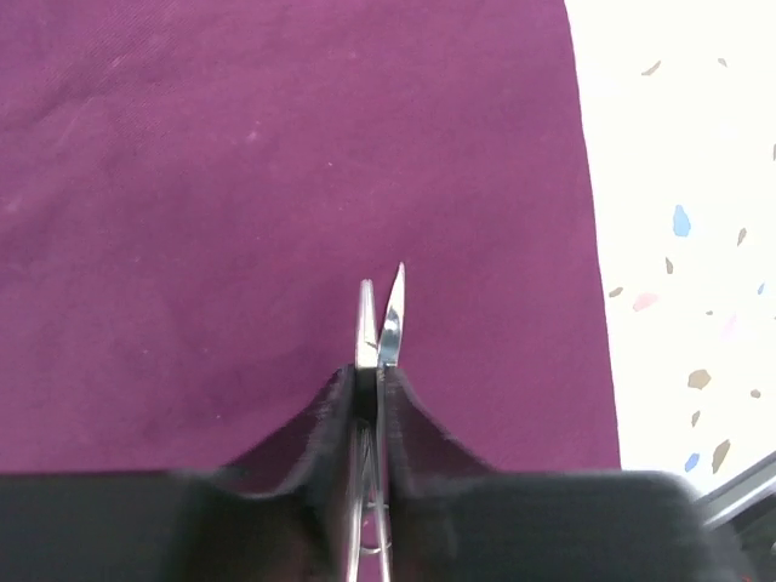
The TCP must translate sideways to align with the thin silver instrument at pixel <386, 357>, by 0.4 centimeters right.
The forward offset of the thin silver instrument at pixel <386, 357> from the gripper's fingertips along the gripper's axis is 3.1 centimeters.
